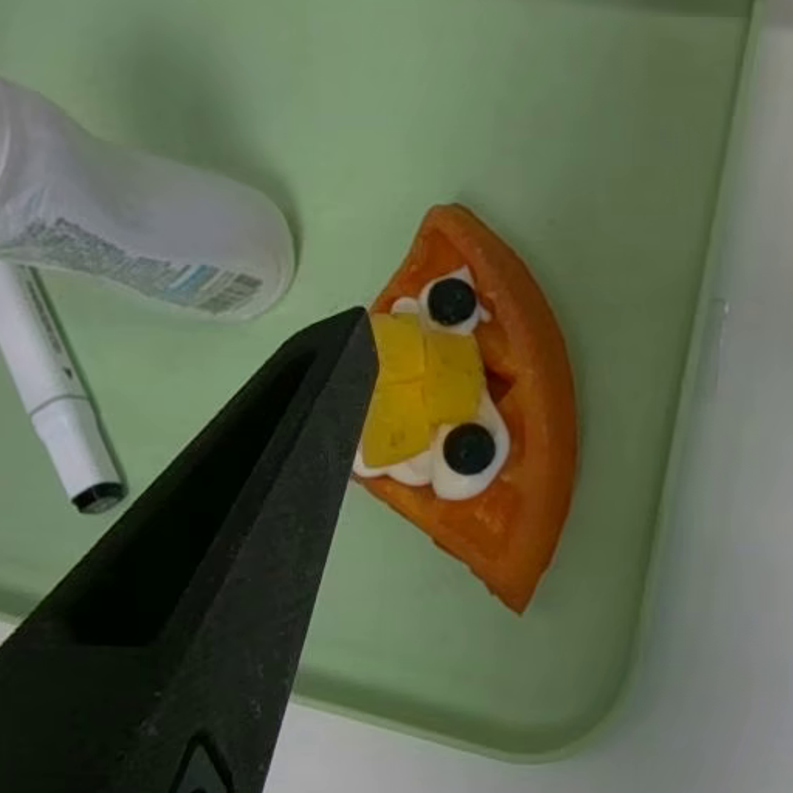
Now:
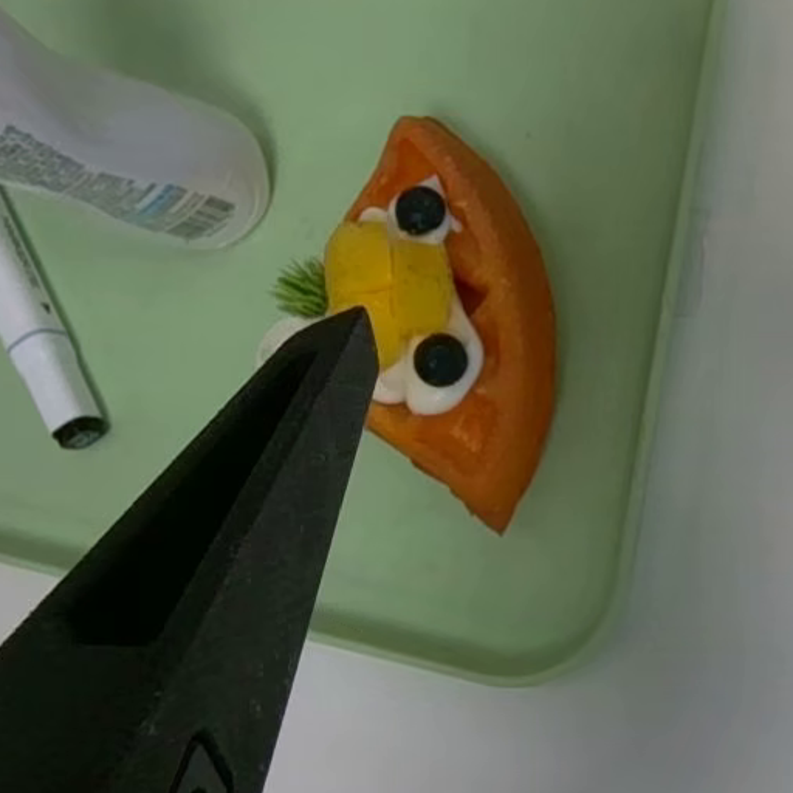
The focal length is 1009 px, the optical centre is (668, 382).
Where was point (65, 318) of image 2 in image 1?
[86, 383]
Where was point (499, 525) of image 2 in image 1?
[519, 605]
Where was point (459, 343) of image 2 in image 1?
[487, 432]
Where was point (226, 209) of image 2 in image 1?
[254, 285]
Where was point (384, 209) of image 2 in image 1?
[416, 299]
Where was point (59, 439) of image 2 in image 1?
[79, 504]
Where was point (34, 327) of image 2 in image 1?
[57, 393]
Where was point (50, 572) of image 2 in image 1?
hidden
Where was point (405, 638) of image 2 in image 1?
[420, 711]
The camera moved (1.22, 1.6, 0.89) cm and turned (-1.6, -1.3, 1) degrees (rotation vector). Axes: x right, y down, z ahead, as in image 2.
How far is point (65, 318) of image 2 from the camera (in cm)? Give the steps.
Same point in image 1: (86, 383)
Lens distortion: small
Corrected for the turn = (86, 383) rotated by (1.6, 1.3, -1) degrees = (116, 365)
Disparity in x = 116 − 65 = 51 px
Pixels from centre = 116 − 668 = -552 px
Depth = (focal length × move right − pixels from centre × move ahead) ÷ disparity = (1009 × 1.22 − (-552) × 0.89) ÷ 51 = (1230.98 − (-491.28)) ÷ 51 = 1722.26 ÷ 51 = 33.8 cm
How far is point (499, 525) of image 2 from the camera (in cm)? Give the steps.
Same point in image 1: (519, 605)
Lens distortion: small
Corrected for the turn = (519, 605) rotated by (1.6, 1.3, -1) degrees = (547, 577)
Disparity in y = 577 − 525 = 52 px
Pixels from centre = 577 − 382 = 195 px
Depth = (focal length × move down − pixels from centre × move ahead) ÷ disparity = (1009 × 1.6 − 195 × 0.89) ÷ 52 = (1614.4 − 173.55) ÷ 52 = 1440.85 ÷ 52 = 27.7 cm
